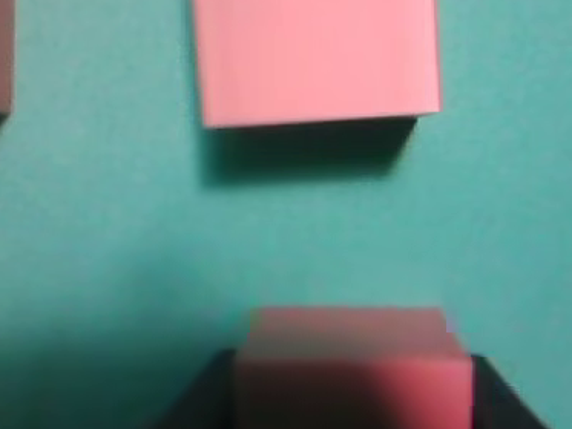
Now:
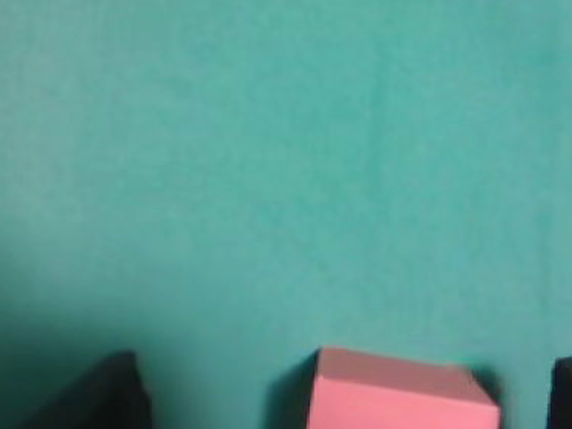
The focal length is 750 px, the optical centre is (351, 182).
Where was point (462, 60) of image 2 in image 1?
out of view
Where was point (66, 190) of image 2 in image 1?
out of view
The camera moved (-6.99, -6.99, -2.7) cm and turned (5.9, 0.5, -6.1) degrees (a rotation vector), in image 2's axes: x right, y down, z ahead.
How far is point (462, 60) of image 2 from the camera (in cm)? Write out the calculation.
Same point in image 1: out of view, so can't triangulate
Depth ≈ 15.2 cm
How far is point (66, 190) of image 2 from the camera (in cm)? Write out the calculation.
Same point in image 1: out of view, so can't triangulate
Depth ≈ 15.0 cm
